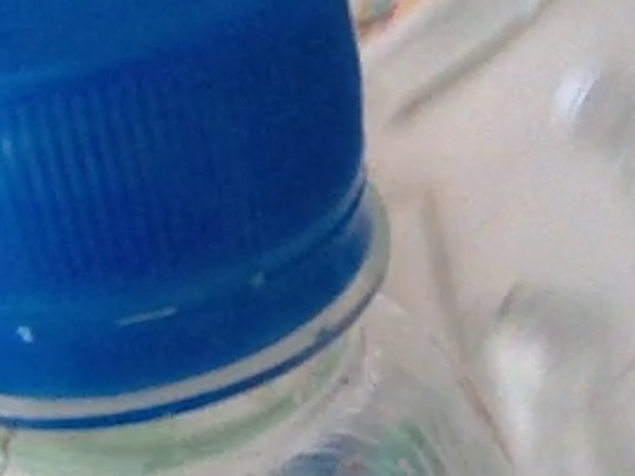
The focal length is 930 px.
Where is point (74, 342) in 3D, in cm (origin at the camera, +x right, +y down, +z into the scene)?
(-1.7, 0.7, 6.3)

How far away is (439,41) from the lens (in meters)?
0.55

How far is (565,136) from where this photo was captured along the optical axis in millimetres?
521

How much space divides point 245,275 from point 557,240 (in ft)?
1.50

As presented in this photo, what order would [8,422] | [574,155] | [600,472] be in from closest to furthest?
[8,422] → [600,472] → [574,155]

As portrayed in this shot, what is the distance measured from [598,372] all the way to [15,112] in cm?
44.6

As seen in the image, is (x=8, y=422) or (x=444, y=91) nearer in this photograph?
(x=8, y=422)

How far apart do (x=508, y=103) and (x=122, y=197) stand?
0.51 meters

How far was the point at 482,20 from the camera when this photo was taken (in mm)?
551

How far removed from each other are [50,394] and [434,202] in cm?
50.8

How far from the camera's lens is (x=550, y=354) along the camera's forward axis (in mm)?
455

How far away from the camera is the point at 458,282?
1.759 feet

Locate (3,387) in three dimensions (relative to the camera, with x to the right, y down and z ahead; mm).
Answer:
(-22, 11, 64)

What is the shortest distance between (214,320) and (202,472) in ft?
0.04

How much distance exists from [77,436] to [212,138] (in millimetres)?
24

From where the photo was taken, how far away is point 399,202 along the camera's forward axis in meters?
0.58

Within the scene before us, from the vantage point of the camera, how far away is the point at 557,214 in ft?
1.67

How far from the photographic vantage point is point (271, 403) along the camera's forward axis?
0.233ft

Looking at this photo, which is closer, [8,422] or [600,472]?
[8,422]

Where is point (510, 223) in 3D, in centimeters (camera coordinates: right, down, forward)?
(10.3, -0.7, 52.6)

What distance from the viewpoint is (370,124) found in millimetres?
616

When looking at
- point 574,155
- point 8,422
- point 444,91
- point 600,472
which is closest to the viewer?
point 8,422

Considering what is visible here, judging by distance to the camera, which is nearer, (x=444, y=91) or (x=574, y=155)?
(x=574, y=155)
